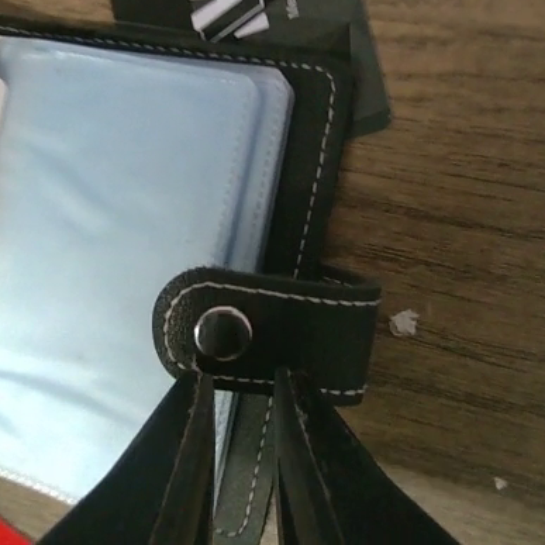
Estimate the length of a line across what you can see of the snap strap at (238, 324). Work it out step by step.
Physical span ≈ 3.8 cm
Edge pixels: (154, 314), (372, 340)
Span in pixels = √((372 − 154)² + (340 − 314)²) = 220 px
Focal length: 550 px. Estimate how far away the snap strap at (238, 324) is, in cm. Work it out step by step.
Depth = focal length × physical span ÷ span in pixels = 550 × 3.8 ÷ 220 = 9.5 cm
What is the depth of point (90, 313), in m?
0.117
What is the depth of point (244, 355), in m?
0.093
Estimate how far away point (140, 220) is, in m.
0.114
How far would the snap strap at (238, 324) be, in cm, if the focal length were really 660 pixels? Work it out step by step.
Depth = focal length × physical span ÷ span in pixels = 660 × 3.8 ÷ 220 = 11.4 cm
